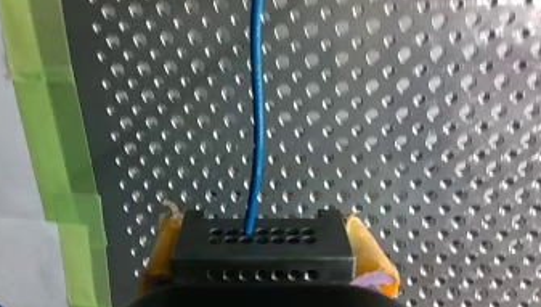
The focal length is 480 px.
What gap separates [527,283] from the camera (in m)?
0.360

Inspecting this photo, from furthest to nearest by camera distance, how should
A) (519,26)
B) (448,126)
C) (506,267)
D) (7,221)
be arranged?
1. (7,221)
2. (506,267)
3. (448,126)
4. (519,26)

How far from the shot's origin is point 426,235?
1.170 ft

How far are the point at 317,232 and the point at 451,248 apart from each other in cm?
27.8

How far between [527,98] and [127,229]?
30.5cm

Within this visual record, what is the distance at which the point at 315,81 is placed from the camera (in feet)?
1.091

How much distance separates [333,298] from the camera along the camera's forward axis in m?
0.080

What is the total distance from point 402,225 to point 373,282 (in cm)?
25.5

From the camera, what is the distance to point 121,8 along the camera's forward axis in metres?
0.335

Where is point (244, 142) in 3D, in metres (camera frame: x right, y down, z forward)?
(-0.019, -0.008, 0.352)

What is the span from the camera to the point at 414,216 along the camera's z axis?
35.3 centimetres

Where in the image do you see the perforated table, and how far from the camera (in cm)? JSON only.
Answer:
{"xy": [434, 122], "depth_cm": 33.1}

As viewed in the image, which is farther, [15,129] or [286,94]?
[15,129]

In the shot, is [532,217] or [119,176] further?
[119,176]

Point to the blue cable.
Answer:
[257,98]

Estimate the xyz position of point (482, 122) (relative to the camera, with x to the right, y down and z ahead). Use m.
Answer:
(0.141, -0.020, 0.330)

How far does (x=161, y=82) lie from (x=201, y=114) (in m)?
0.037

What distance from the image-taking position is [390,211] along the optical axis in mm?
354

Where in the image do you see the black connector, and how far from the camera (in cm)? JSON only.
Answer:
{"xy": [262, 243], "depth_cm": 11.0}

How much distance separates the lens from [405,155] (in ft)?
1.116
